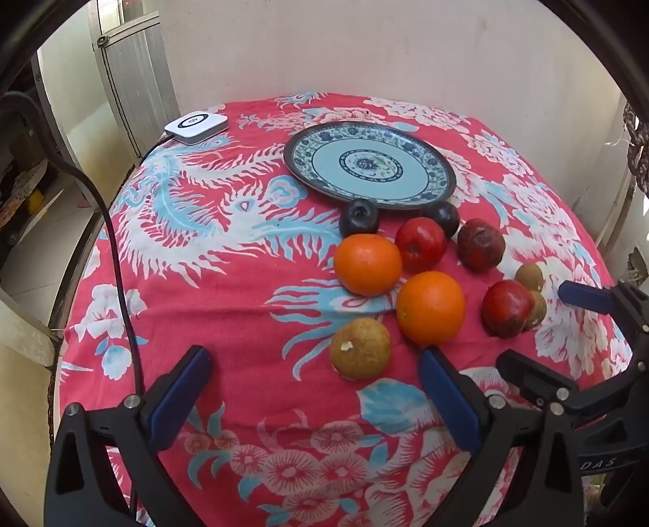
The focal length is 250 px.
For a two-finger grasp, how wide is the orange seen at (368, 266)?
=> 34 millimetres
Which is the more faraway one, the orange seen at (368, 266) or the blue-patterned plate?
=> The blue-patterned plate
